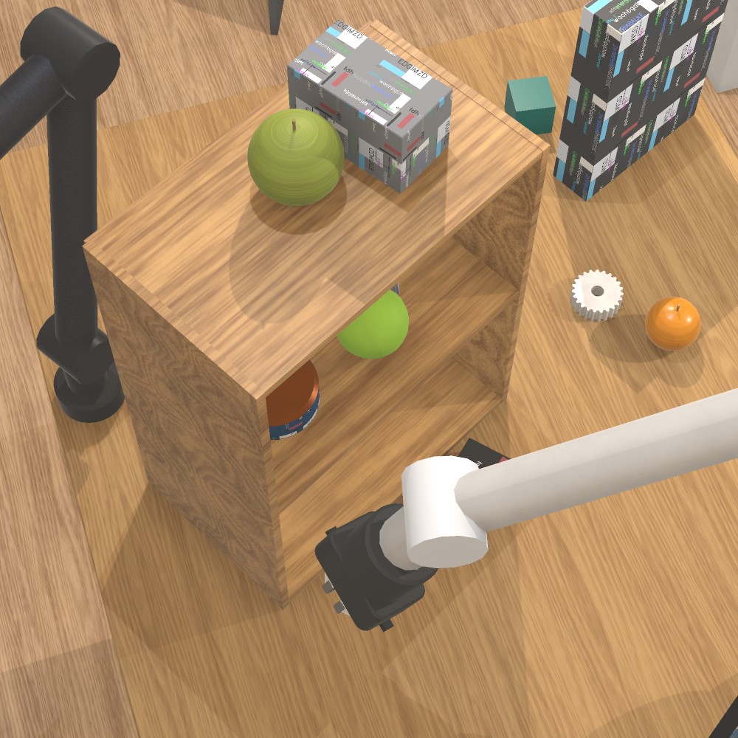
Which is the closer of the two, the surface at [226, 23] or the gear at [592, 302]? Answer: That would be the gear at [592, 302].
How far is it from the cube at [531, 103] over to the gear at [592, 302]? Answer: Around 0.27 m.
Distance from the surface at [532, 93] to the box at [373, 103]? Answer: I get 0.64 m.
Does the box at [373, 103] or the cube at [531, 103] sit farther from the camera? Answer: The farther one is the cube.
